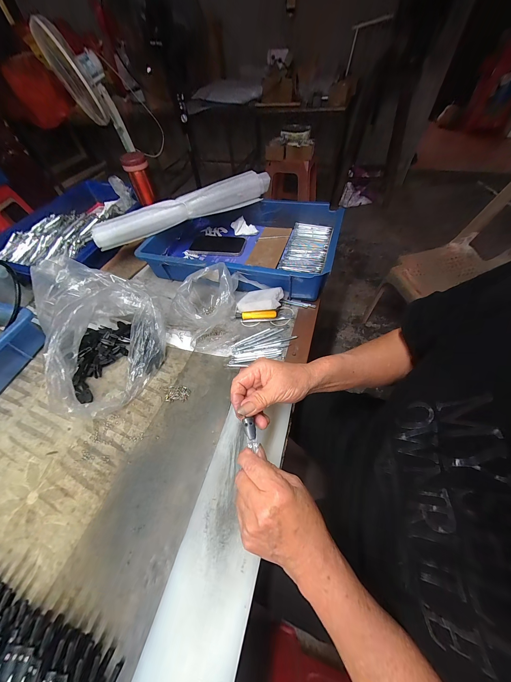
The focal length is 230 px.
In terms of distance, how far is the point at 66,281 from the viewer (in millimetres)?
391

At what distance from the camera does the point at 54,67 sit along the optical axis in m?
1.031

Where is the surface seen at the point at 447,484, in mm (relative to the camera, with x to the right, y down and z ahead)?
(154, 114, 185)

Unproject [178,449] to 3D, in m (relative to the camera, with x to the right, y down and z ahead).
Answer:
(-0.115, 0.160, 0.343)

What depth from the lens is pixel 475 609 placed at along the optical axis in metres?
0.147

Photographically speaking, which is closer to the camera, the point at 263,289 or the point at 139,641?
the point at 139,641

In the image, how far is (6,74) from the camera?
1235mm

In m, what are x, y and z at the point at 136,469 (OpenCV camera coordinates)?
(-0.170, 0.184, 0.331)

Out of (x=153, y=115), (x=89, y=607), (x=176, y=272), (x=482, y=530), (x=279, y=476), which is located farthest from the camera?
(x=153, y=115)

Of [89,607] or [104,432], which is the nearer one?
[89,607]

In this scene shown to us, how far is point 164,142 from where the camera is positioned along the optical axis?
62.92 inches

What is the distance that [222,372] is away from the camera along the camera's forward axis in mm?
413

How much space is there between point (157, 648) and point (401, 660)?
0.225 m

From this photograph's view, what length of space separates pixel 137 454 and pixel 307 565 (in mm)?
263

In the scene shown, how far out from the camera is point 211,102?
1394mm

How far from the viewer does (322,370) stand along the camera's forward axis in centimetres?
29.8

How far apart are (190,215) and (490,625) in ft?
2.249

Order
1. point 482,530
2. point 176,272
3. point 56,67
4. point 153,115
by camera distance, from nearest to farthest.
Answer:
point 482,530, point 176,272, point 56,67, point 153,115

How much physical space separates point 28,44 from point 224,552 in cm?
265.5

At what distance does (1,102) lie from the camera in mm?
1320

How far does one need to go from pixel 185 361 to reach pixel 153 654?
33.9 centimetres

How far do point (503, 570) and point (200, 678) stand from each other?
27.9cm

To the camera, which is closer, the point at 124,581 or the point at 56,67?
the point at 124,581
